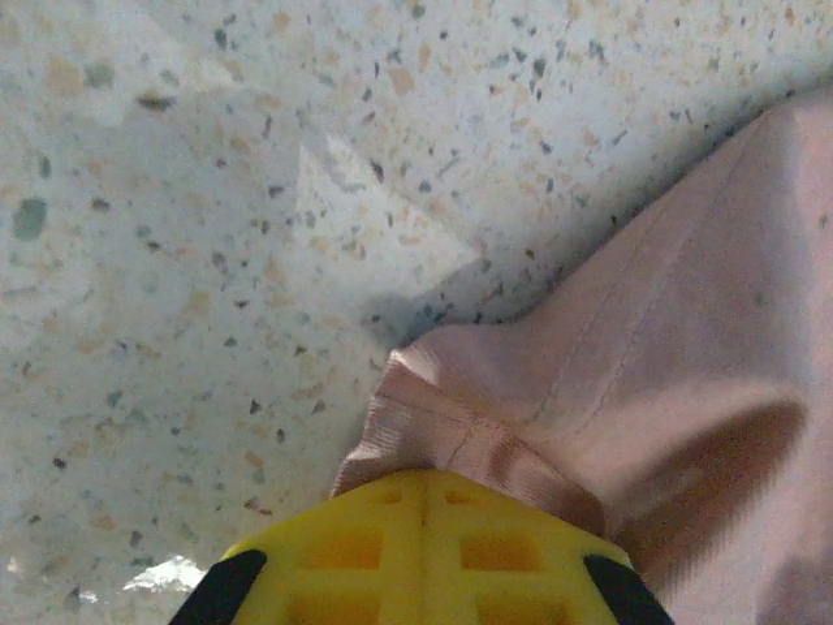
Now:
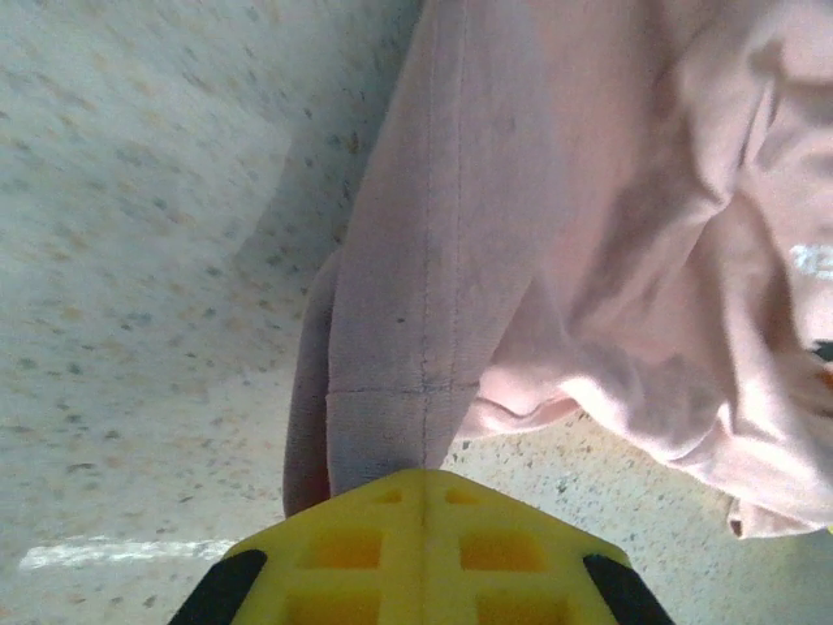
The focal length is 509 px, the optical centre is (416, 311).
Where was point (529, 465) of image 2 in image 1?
out of view
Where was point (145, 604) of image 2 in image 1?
out of view
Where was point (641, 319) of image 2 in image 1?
out of view
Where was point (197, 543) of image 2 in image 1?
out of view
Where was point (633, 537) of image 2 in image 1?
out of view
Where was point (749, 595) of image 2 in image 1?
out of view
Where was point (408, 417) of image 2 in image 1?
moved
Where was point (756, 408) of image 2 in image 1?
out of view
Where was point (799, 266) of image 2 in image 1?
out of view
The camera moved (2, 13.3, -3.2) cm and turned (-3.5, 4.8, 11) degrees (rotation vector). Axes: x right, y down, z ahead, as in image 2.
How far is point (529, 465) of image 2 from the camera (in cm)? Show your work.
In image 1: out of view, so can't triangulate
Depth by eye ≈ 20.9 cm
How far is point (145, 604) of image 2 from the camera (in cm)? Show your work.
In image 1: out of view, so can't triangulate
Depth by eye ≈ 14.1 cm
